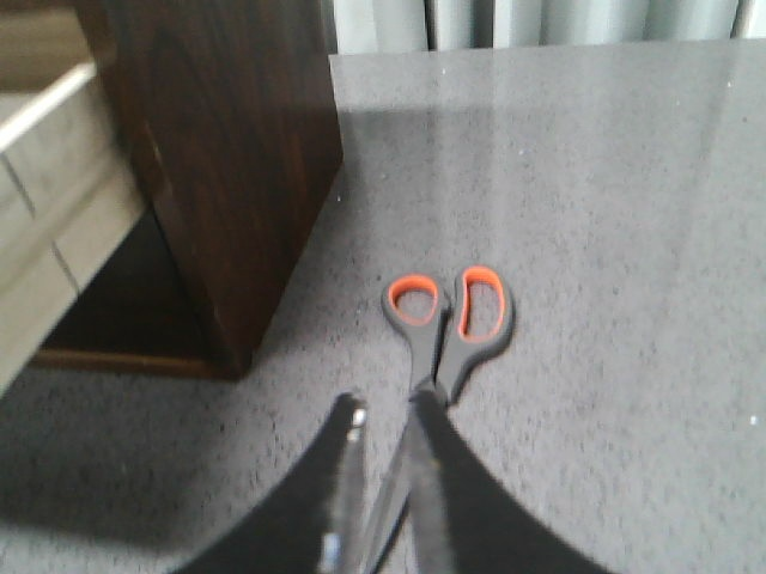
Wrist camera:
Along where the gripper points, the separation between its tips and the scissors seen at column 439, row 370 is 179 mm.
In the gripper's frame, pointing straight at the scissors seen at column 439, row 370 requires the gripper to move down.
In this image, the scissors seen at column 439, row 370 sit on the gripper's right.
